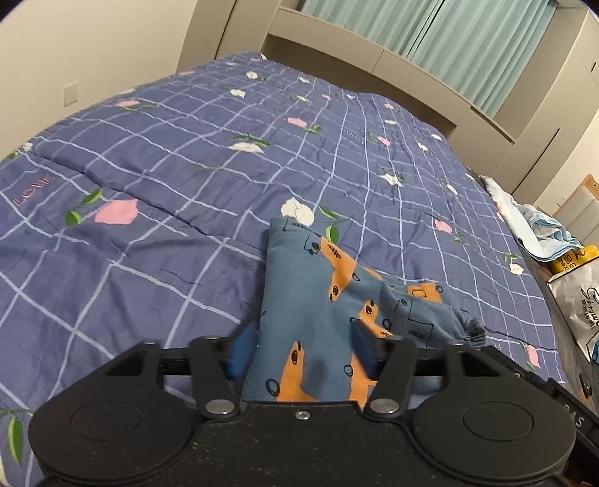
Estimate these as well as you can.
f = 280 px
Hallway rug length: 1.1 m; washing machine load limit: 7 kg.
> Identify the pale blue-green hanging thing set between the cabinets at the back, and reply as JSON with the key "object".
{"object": "curtain"}
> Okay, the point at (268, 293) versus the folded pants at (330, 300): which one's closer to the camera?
The point at (268, 293).
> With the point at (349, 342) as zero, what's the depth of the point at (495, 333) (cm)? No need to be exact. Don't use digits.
Twelve centimetres.
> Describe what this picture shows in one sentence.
A black two-fingered gripper is in front of a blue-grey garment with orange animal figures, lying on a bed with a purplish-blue, white-lined floral cover.
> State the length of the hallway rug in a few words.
1.1 m
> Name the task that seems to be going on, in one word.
Folding
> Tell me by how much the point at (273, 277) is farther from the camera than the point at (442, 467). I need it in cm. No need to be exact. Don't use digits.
Sixteen centimetres.
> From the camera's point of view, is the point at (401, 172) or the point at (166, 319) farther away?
The point at (401, 172).
